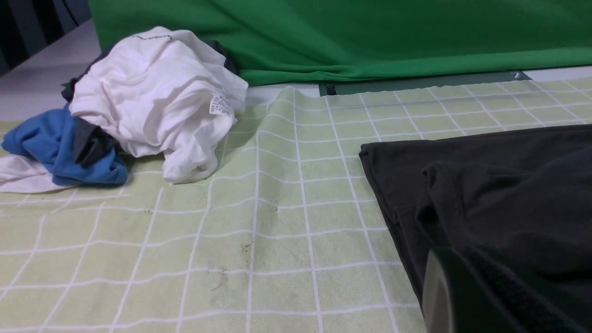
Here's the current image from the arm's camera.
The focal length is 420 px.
Along the camera's viewing axis, pixel [336, 27] is 0.634 meters out.
Pixel [189, 160] appears at a camera distance of 0.427 meters.
Pixel [347, 264] is at a depth of 0.326 meters.
